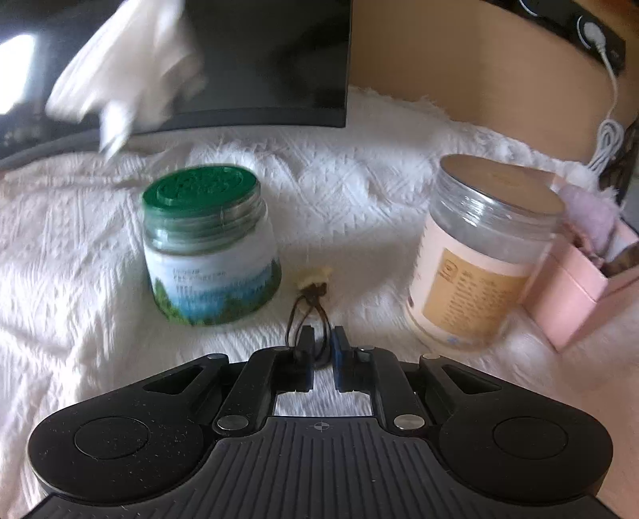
Q: Estimate the camera's range to the point at column 358, row 166. No need to be exact.
A: Approx. 0.32 m
Q: Is it the case that the point at column 353, row 290 lies farther from the camera than the point at column 131, row 329? Yes or no?
A: Yes
Q: Which is further off, the point at column 360, row 215 or the point at column 188, row 220?
A: The point at column 360, row 215
Q: What's the depth to the point at column 312, row 168? No need to be exact.
A: Approx. 0.32 m
Q: Next, the distance between the point at column 360, row 215 and the point at column 312, row 168. No need to be exact.
A: Approx. 0.08 m
Q: What's the range from the camera to the point at column 230, row 285? No need to be exact.
A: Approx. 0.15 m
Q: Work out how far the point at column 353, row 290 is from the point at column 358, row 166. No need to be exact.
A: Approx. 0.17 m
Q: Find the distance between the point at column 230, row 285 and the point at column 188, row 220. No need to be exact.
A: Approx. 0.04 m
